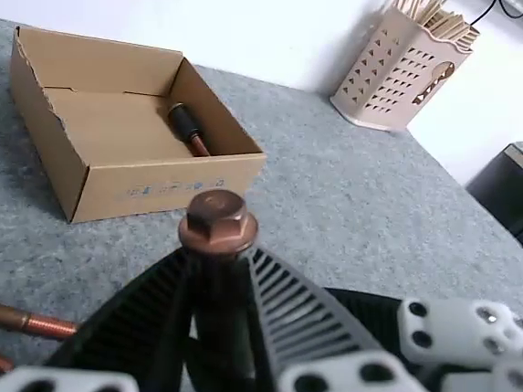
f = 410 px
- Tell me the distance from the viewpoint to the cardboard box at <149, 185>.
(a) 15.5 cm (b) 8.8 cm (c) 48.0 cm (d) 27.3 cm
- d
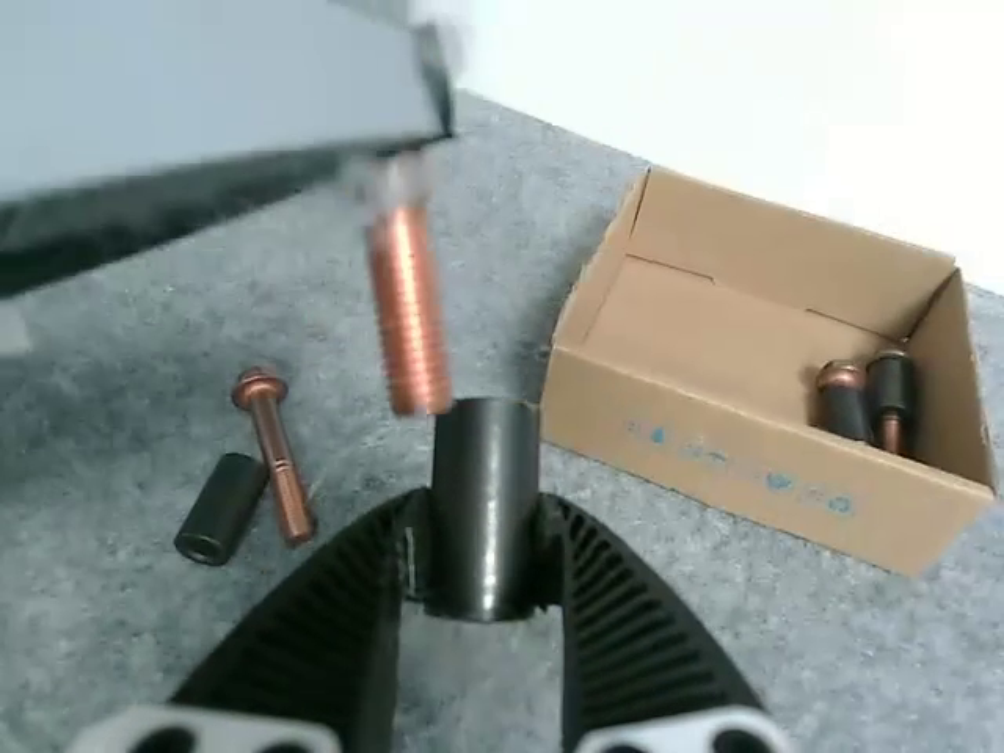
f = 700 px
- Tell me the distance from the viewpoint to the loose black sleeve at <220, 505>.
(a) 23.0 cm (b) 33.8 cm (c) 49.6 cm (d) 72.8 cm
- a
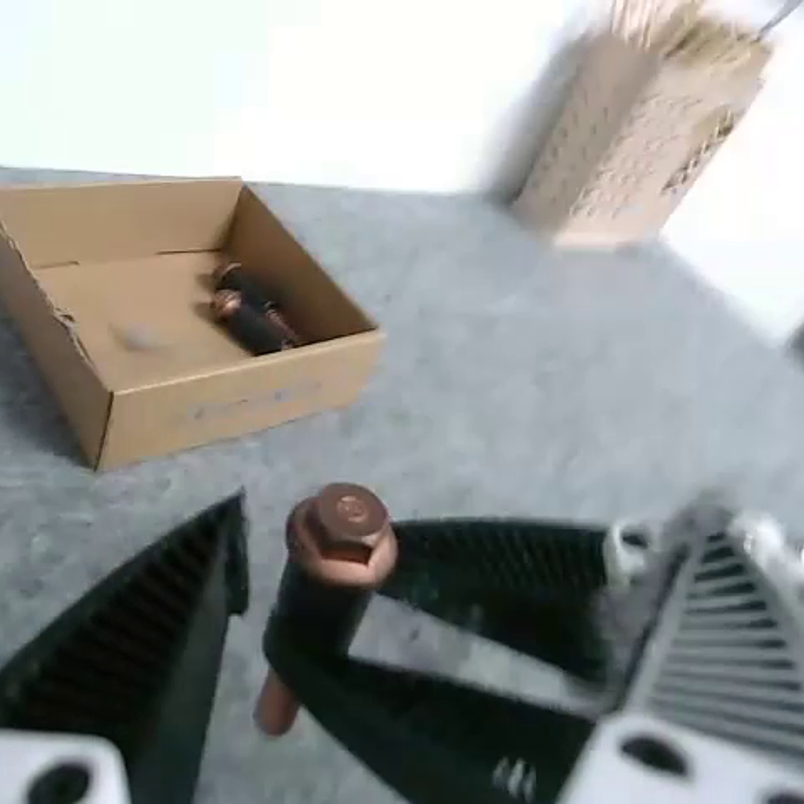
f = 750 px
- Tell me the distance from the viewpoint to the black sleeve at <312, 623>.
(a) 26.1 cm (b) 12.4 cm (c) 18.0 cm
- b
